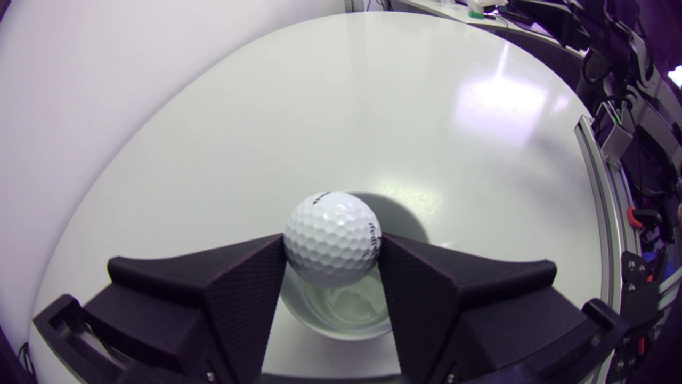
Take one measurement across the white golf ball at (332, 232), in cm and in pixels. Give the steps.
Real span ≈ 5.0 cm
Endpoints: (332, 192), (332, 287)
Apparent span = 287 - 192 = 95 px
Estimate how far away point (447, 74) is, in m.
0.40
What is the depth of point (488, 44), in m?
0.51
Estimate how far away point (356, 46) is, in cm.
51.6
